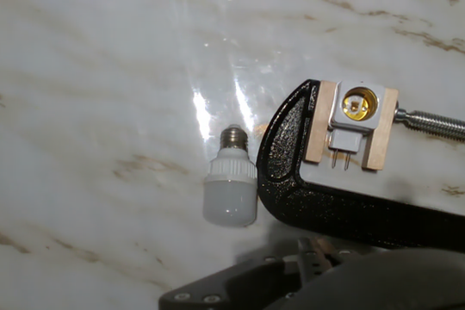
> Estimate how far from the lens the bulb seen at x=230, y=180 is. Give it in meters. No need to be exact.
Around 0.34 meters.
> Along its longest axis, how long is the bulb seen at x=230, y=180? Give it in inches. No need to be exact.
4 inches or so.
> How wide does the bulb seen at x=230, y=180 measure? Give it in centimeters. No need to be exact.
Looks like 4 centimeters.
